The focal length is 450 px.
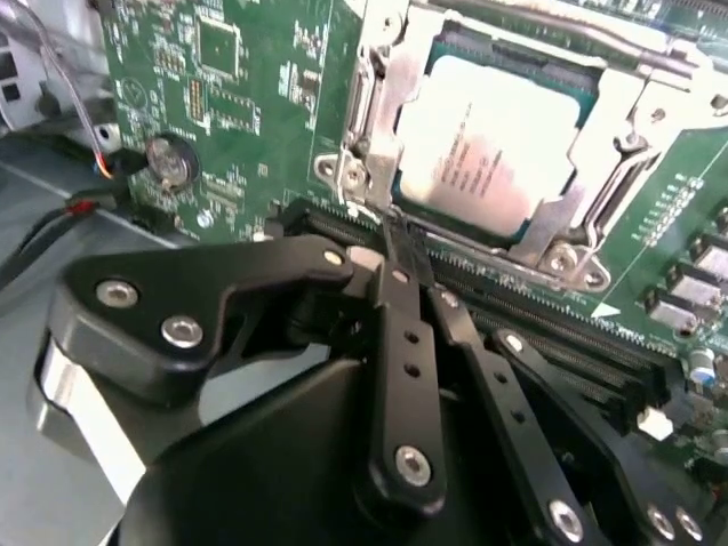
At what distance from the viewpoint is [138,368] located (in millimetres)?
68

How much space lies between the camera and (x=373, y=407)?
0.074m

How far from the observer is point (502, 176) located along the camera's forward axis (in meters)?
0.126

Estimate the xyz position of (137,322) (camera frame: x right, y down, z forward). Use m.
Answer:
(-0.035, 0.008, 0.070)

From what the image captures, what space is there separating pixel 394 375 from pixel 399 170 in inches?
3.00

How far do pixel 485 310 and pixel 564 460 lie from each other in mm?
63

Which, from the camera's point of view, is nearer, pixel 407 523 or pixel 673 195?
pixel 407 523

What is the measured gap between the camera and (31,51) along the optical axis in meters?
0.201

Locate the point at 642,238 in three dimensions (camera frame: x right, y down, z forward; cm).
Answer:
(7.9, -1.0, 12.7)

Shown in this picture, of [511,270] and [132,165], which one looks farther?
[132,165]

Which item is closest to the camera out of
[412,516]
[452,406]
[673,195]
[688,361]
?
[412,516]

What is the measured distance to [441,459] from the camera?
6.8cm

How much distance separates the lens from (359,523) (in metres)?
0.061

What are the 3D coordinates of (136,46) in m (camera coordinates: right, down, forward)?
(-0.082, -0.082, 0.160)

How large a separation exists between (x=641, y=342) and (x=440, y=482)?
0.114m

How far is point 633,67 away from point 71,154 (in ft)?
0.828

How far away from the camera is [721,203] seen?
0.376ft

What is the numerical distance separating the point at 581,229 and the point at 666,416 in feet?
0.215

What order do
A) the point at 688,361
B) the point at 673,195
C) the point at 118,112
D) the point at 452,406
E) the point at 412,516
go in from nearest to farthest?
the point at 412,516, the point at 452,406, the point at 673,195, the point at 688,361, the point at 118,112

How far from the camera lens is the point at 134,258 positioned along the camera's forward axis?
8.2 cm

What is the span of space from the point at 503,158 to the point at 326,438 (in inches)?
3.48

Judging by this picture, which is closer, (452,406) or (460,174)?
(452,406)

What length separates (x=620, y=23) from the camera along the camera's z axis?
3.96 inches
